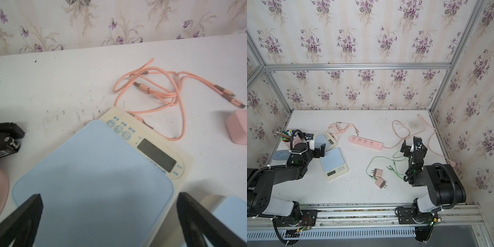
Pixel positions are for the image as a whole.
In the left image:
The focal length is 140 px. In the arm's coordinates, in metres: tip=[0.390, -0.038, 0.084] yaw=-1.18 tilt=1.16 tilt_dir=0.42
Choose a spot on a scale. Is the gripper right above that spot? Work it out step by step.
Scale: pixel (93, 182)
Spot straight below the gripper: (113, 211)
Offset right in the picture: about -0.021 m
Offset up in the picture: about 0.024 m
Picture right, in the arm's axes = (cos(yaw), sin(yaw)) = (cos(-1.18), sin(-1.18)) = (0.381, -0.925)
Picture up, in the arm's axes = (-sin(yaw), cos(yaw)) = (0.925, 0.381)
Move = offset right * picture right + offset up * picture up = -0.021 * (0.381, -0.925) + 0.024 * (0.925, 0.381) = (0.014, 0.029) m
Target = tip + move = (0.390, -0.038) + (0.014, 0.029) = (0.404, -0.009) m
Length of the move = sqrt(0.014^2 + 0.029^2) = 0.032 m
Lined up (within 0.02 m)? 0.032 >= 0.02, so no
